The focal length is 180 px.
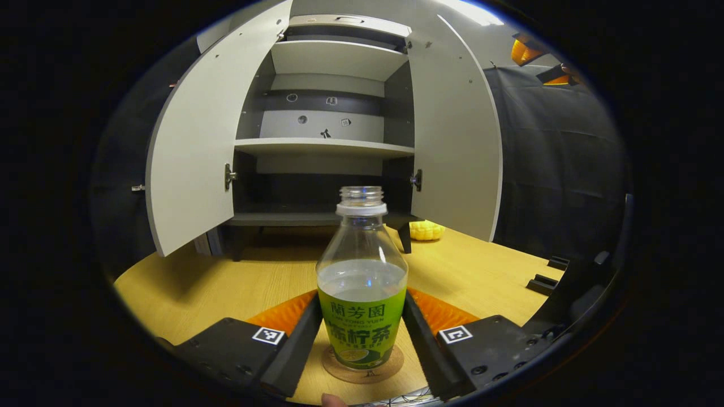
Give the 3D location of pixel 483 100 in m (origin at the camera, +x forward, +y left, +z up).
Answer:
(0.219, -0.226, 0.221)

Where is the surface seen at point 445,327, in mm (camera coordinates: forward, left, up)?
(73, -49, -80)

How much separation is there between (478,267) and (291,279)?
485 mm

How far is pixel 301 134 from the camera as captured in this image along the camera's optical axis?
24.46 inches

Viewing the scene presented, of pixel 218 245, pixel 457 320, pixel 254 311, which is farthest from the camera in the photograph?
pixel 218 245

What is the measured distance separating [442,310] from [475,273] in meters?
0.383

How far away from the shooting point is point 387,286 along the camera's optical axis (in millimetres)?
100

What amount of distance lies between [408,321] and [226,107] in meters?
0.458

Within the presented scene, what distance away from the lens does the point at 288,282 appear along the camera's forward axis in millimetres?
333

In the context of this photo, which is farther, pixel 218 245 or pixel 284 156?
pixel 284 156

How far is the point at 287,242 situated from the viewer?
55.0 centimetres

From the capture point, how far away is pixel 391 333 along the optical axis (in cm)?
10.5

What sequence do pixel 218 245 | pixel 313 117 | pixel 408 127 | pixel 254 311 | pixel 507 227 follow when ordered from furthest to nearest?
1. pixel 507 227
2. pixel 313 117
3. pixel 408 127
4. pixel 218 245
5. pixel 254 311

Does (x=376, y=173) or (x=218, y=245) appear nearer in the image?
(x=218, y=245)

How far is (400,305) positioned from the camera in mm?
106

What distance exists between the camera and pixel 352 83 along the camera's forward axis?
629mm

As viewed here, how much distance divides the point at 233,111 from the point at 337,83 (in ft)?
1.755

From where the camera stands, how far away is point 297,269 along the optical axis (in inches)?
15.69

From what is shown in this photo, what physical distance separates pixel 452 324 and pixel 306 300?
104mm

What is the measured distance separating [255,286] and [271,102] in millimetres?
732

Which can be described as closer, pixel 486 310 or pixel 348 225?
pixel 348 225

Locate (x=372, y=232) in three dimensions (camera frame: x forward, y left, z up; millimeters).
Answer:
(112, -7, -19)

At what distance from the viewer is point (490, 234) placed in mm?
251
